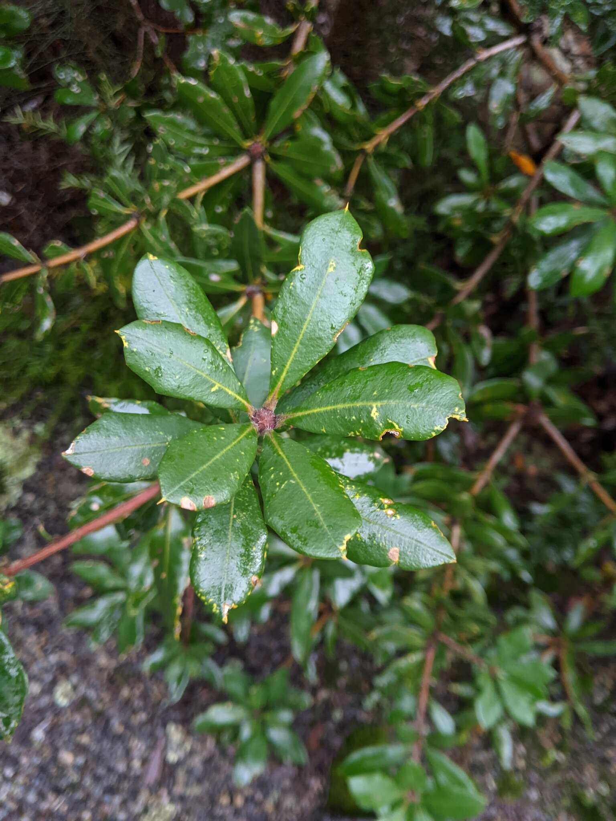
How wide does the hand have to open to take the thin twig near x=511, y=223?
5 mm
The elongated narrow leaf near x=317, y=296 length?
63 mm
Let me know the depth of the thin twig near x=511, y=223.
367 mm
